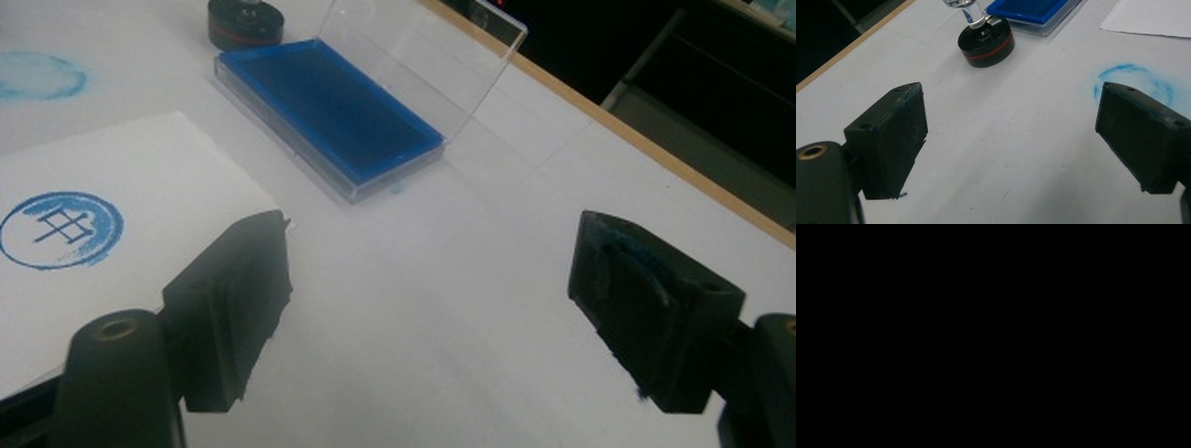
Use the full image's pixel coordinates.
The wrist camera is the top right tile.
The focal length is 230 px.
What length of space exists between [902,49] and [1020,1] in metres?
0.171

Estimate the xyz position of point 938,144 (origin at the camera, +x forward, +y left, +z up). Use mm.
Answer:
(185, 44, -26)

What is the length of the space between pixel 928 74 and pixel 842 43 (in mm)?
1549

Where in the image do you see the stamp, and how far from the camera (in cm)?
(985,43), 20.7 cm

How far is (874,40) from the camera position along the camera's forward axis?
37.0 cm

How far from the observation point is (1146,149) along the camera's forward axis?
7.7cm

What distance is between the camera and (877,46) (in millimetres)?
350

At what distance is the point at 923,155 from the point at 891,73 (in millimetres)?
147

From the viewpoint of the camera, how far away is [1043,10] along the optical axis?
0.220 metres

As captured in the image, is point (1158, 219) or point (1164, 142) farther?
point (1158, 219)

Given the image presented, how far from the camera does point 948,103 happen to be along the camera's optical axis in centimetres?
21.2

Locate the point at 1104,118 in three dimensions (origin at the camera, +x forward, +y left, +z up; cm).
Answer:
(10.0, -4.9, -0.3)

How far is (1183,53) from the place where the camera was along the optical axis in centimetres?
15.3

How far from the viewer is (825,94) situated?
0.314 m

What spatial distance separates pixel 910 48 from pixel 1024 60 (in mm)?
174

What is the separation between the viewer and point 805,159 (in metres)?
0.063

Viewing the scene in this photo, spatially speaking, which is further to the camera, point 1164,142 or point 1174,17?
point 1174,17
